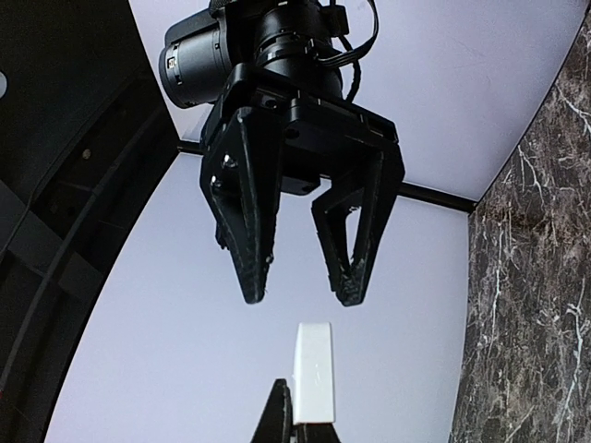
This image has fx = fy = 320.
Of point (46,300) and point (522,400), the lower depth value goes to point (522,400).
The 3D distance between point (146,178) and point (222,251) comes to 2159mm.
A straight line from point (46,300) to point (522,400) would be 2857mm long.
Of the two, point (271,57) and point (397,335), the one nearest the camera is point (271,57).
